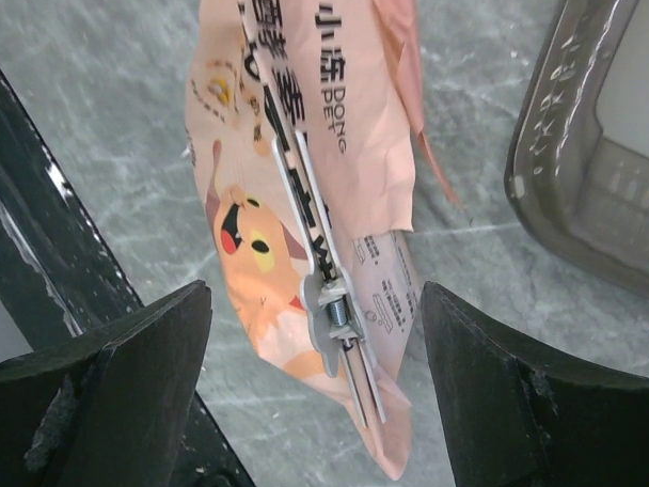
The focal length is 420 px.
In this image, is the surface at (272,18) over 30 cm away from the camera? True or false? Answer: False
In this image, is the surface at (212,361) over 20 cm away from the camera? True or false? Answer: True
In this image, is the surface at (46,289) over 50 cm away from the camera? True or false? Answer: False
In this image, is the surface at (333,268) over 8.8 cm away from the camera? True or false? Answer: True
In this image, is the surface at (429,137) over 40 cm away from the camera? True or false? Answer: False
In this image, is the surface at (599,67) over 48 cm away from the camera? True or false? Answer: False
